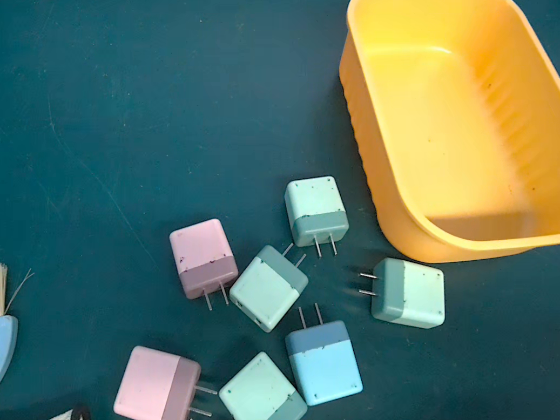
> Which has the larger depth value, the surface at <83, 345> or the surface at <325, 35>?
surface at <325, 35>
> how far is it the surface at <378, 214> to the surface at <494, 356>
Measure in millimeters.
129
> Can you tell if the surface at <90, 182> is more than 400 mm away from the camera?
no
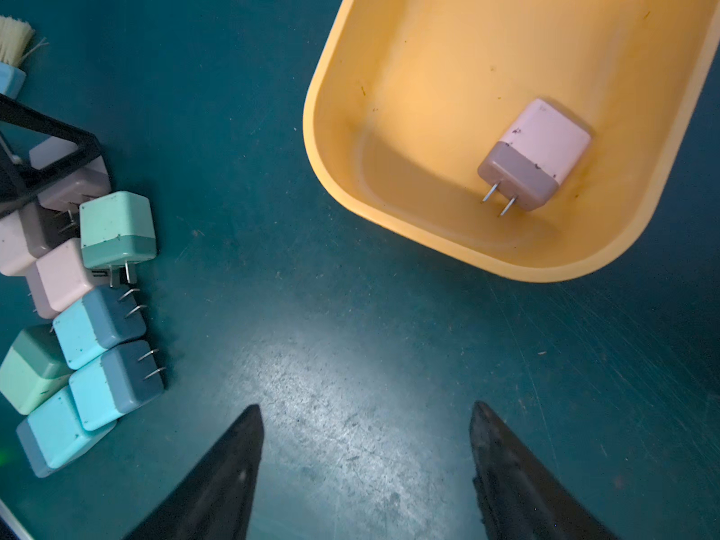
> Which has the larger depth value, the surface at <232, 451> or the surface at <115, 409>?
surface at <115, 409>
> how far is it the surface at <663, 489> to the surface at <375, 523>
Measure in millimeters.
171
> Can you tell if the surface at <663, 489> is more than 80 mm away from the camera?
yes
